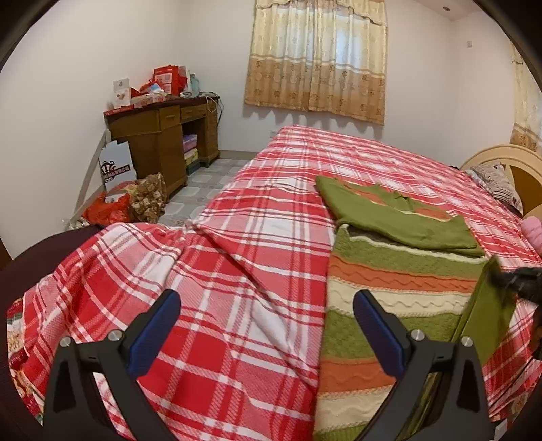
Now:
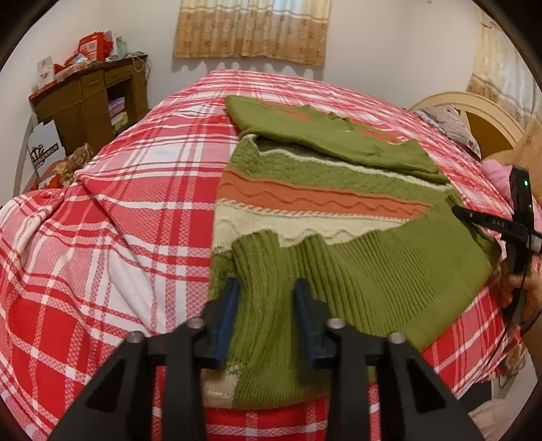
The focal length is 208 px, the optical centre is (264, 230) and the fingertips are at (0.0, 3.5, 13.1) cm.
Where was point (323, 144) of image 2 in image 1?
[391, 230]
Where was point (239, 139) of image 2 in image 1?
[336, 226]
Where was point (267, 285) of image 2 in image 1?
[360, 331]
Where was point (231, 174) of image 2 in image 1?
[336, 258]
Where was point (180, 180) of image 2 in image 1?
[299, 255]
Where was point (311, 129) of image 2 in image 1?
[382, 214]
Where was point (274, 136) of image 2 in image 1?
[359, 225]
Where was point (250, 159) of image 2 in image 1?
[346, 246]
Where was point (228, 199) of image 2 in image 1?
[336, 276]
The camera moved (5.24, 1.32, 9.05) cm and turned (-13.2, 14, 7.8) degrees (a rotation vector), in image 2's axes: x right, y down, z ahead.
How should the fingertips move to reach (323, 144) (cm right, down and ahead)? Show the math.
Match in image 1: (391, 230)
Lens distortion: too large to triangulate
Depth by eye ≈ 22.9 cm
Right of the camera ≈ 7.2 cm
Down from the camera ≈ -10.5 cm
From the fingertips = (right, down, depth) − fingertips = (7.2, -10.5, 22.9) − (0.0, 3.5, 13.1) = (7.2, -14.0, 9.8) cm
If I closed now, would that point be between the fingertips? no
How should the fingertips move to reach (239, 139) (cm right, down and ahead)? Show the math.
Match in image 1: (336, 226)
Lens distortion: too large to triangulate
Depth by eye ≈ 20.8 cm
Right of the camera ≈ -2.6 cm
Down from the camera ≈ -9.8 cm
From the fingertips = (right, down, depth) − fingertips = (-2.6, -9.8, 20.8) − (0.0, 3.5, 13.1) = (-2.6, -13.3, 7.7) cm
If I closed now, would that point be between the fingertips? no
